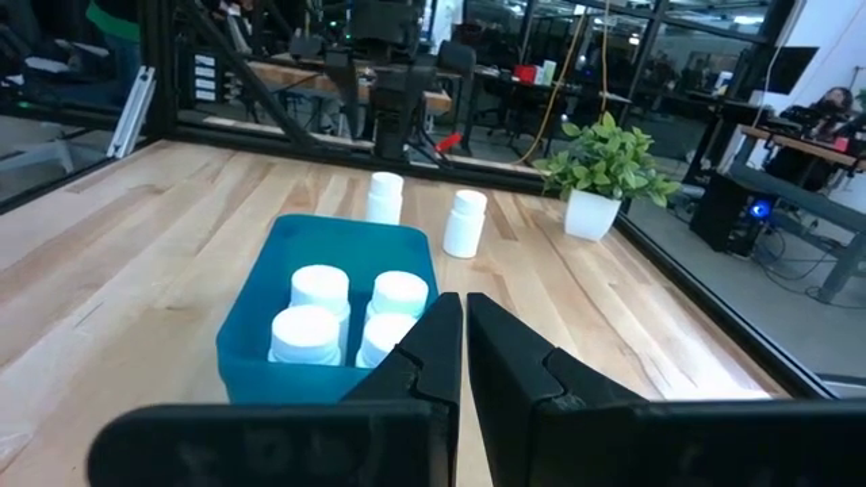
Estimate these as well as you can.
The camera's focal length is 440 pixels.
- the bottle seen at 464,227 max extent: 7.6 cm
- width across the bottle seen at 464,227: 3.8 cm
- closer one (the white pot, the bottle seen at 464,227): the bottle
